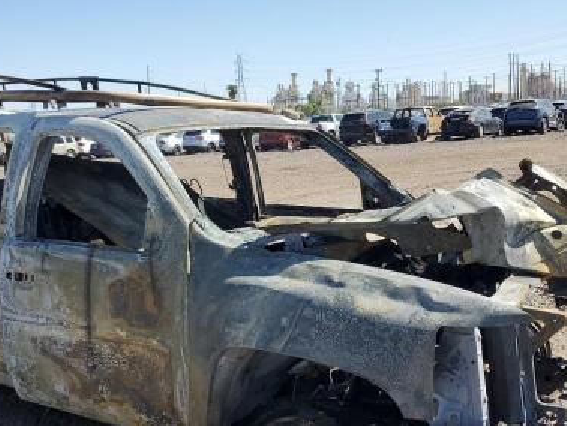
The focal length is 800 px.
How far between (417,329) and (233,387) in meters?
0.94

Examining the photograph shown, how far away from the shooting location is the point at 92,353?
147 inches

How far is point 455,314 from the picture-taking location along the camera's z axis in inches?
114

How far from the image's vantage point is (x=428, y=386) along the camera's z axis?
2.85 metres

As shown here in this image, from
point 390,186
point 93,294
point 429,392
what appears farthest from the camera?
point 390,186

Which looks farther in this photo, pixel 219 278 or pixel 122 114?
pixel 122 114

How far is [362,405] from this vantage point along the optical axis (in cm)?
329

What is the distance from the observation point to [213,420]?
11.2 ft

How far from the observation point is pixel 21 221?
4023mm

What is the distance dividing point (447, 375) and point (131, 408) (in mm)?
1552

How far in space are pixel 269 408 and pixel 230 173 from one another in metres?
2.48

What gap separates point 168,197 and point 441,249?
121cm

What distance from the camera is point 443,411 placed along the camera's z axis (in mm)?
2881

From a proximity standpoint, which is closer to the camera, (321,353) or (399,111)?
(321,353)

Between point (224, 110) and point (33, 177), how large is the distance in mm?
1348

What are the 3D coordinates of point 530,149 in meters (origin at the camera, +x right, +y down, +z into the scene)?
(8.66, -2.22, 28.67)

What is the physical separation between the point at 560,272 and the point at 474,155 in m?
24.4

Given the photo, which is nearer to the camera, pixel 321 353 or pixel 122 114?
pixel 321 353

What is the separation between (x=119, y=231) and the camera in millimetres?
4201

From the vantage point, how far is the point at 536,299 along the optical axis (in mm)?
5215

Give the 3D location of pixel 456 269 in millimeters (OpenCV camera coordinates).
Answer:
(864, 283, 4020)

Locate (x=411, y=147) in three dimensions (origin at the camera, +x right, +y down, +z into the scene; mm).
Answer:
(5476, -2774, 34671)

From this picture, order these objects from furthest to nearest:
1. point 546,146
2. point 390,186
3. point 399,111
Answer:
point 399,111 → point 546,146 → point 390,186
